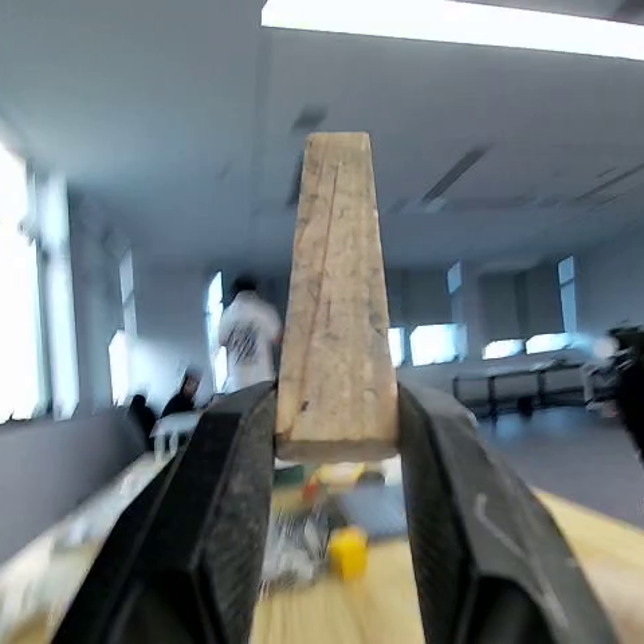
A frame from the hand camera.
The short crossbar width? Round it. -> 3 centimeters
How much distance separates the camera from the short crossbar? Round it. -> 12 centimeters
